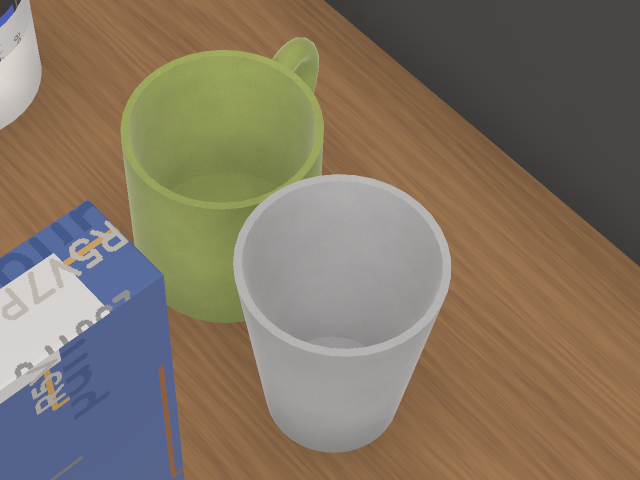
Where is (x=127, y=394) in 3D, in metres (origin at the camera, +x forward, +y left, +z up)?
(0.441, 0.056, -0.045)

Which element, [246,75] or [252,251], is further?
[246,75]

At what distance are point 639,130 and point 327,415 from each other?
0.164 meters

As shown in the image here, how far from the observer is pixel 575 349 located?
23.97 inches

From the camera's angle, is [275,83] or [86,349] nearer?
[86,349]

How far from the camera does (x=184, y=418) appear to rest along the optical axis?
58.6cm

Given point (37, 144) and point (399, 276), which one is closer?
point (399, 276)

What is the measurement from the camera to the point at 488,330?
2.010 feet

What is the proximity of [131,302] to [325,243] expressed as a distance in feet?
0.540

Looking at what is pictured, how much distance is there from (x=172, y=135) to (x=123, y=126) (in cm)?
5.1

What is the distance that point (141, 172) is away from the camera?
0.553 m

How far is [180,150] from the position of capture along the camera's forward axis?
0.626 metres

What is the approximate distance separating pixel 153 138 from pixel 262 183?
2.42 inches

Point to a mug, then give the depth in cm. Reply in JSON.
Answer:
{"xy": [215, 155], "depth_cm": 63.8}

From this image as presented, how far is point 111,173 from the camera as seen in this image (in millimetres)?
652

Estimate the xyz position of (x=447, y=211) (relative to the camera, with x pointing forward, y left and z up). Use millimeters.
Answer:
(646, -55, 12)

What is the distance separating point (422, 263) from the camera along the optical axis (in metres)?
0.540

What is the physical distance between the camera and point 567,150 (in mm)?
626
